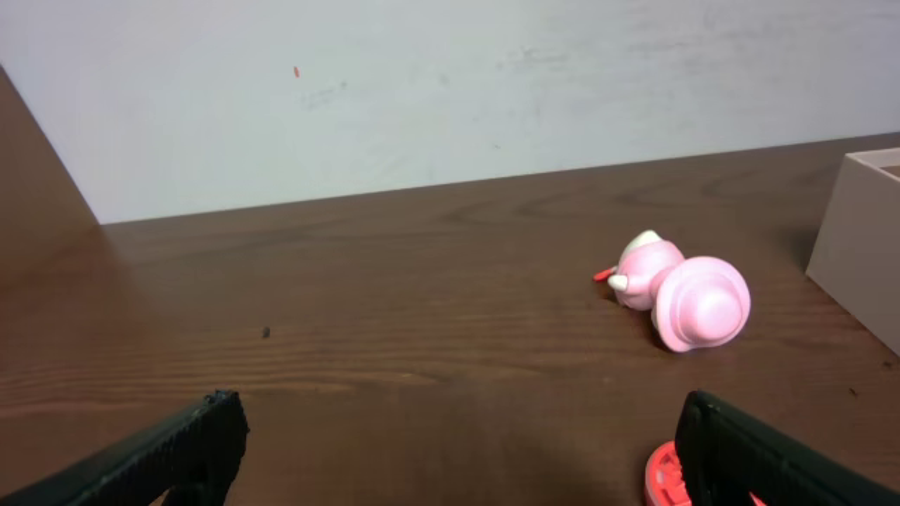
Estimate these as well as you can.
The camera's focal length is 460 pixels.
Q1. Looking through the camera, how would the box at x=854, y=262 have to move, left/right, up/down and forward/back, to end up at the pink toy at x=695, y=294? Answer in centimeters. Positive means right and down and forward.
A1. (-13.3, 2.0, -3.2)

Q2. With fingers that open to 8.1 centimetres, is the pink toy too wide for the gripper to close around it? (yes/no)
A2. No.

